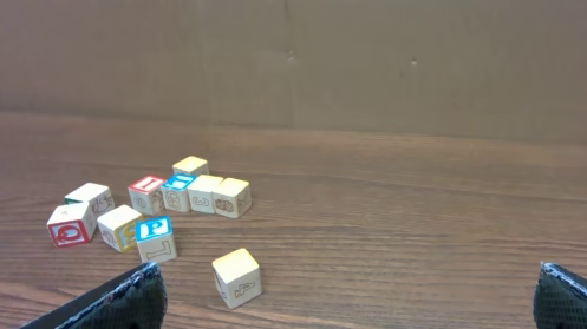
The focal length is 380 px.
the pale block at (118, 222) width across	4.1 centimeters.
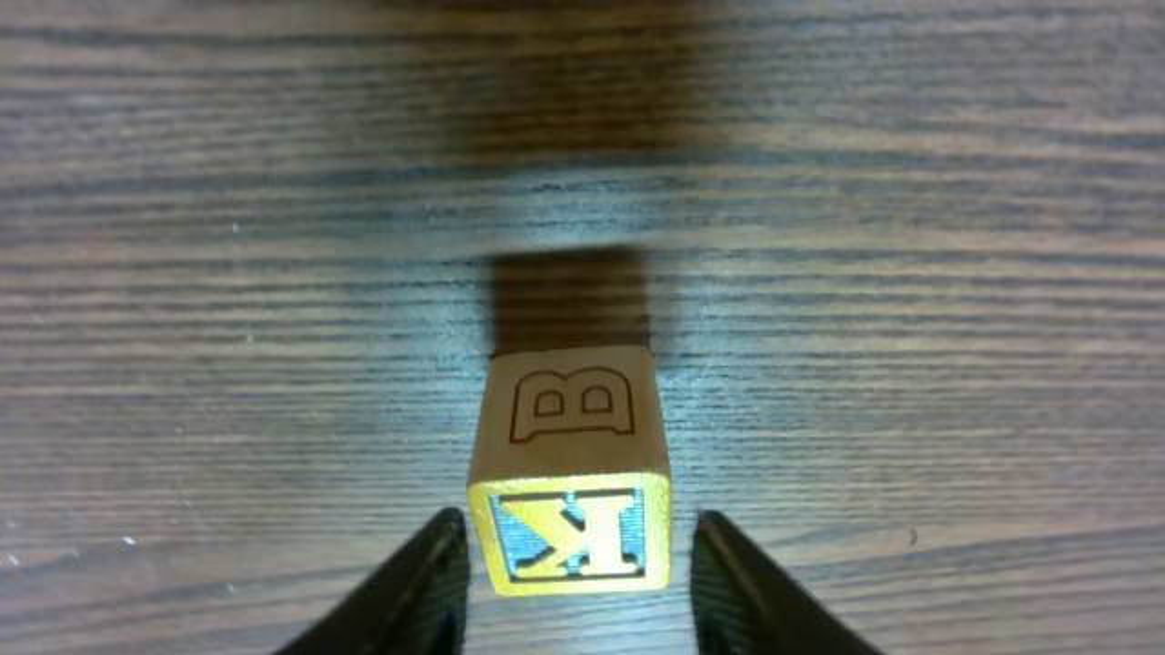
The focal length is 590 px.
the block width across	2.9 centimeters.
